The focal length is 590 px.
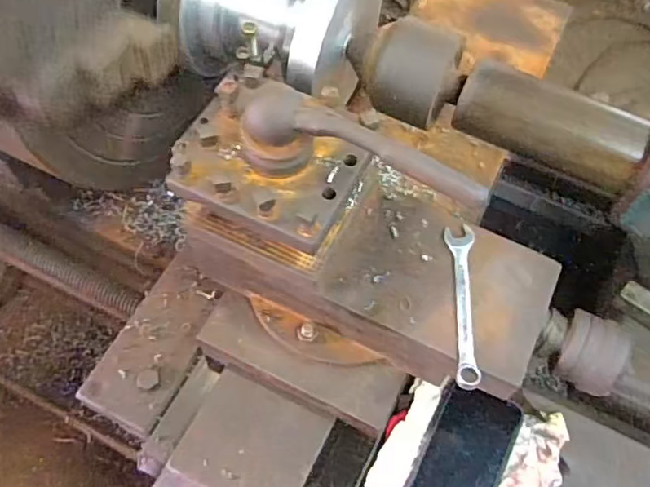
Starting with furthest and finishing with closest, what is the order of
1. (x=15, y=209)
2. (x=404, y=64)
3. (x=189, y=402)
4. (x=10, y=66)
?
(x=15, y=209)
(x=189, y=402)
(x=404, y=64)
(x=10, y=66)

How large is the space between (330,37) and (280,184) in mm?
165

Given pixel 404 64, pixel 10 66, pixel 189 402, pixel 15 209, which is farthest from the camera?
pixel 15 209

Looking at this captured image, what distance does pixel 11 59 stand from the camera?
0.51m

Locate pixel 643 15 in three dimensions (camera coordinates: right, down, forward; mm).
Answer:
(1229, -881, 2262)

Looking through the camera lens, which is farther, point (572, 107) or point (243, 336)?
point (243, 336)

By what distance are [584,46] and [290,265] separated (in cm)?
205.1

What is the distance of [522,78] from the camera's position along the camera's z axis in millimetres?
536

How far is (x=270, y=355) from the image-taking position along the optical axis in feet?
1.96

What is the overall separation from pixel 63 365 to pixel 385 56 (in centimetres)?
87.6

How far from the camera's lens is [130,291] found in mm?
886

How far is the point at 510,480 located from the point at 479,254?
0.767 feet

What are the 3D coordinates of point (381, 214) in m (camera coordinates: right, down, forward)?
(0.055, -0.029, 0.578)

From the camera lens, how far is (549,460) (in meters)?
0.59

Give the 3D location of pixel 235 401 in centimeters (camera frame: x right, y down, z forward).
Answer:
(-9.0, 15.9, 59.2)

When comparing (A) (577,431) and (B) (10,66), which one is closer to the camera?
(B) (10,66)

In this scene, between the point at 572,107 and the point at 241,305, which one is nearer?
the point at 572,107

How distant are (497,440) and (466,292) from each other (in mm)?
177

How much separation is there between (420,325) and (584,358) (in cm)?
14.5

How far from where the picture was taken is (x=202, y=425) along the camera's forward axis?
1.931 feet

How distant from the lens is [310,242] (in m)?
0.47

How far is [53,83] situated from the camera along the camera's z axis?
1.792ft

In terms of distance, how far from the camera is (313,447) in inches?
22.80
